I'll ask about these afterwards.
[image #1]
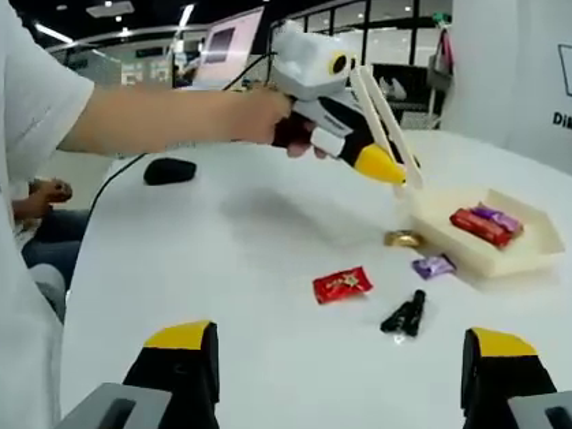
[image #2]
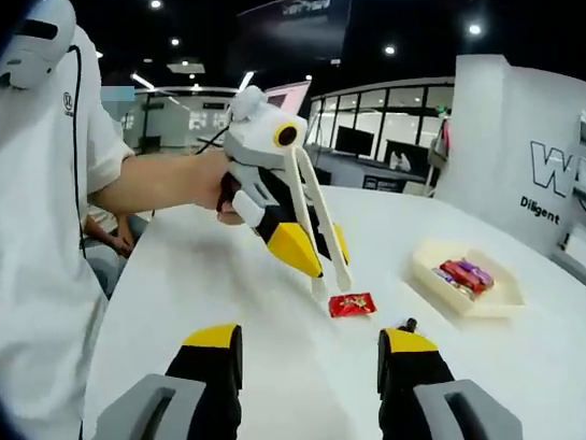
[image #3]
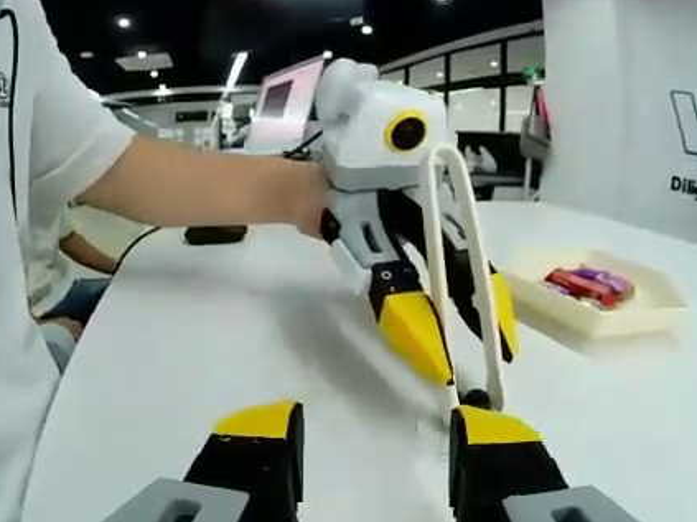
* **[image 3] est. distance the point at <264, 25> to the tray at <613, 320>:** 0.95 m
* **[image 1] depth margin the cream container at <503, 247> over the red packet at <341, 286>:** 0.04 m
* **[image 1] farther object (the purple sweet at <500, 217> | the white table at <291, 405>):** the purple sweet
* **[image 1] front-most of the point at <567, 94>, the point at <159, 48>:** the point at <567, 94>
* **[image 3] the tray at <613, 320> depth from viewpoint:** 0.21 m
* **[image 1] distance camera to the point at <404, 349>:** 0.18 m
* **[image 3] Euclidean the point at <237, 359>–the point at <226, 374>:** 0.02 m
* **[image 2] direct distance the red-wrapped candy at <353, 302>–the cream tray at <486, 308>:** 0.17 m
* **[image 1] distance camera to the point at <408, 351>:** 0.17 m
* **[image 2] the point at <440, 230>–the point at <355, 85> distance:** 4.71 m
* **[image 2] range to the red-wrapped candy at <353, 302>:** 0.21 m
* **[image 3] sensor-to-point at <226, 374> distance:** 0.20 m
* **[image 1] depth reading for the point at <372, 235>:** 0.32 m
